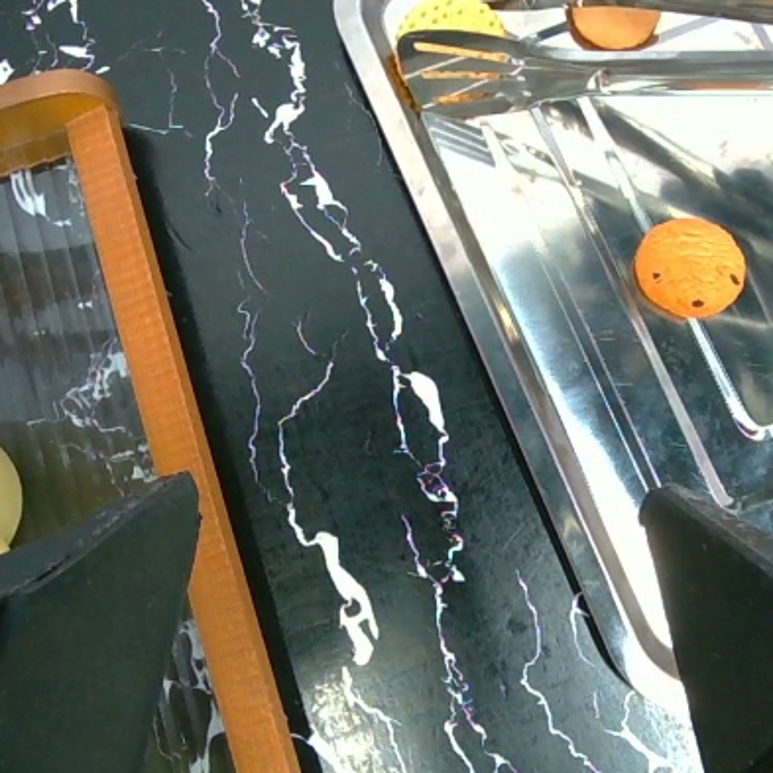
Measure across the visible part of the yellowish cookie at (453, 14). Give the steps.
Actual span ≈ 4.0 cm
Edge pixels: (403, 16), (496, 14)
Span in pixels = √((496 - 403)² + (16 - 14)²) = 93 px
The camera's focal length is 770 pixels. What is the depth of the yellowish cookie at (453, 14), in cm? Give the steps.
Distance from the camera = focal length · actual span / span in pixels = 770 · 4.0 / 93 = 33.1 cm
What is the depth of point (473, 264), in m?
0.312
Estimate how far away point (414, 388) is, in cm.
31.0
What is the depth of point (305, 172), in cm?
32.8
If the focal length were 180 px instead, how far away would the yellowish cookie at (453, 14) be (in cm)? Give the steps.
Distance from the camera = focal length · actual span / span in pixels = 180 · 4.0 / 93 = 7.7 cm
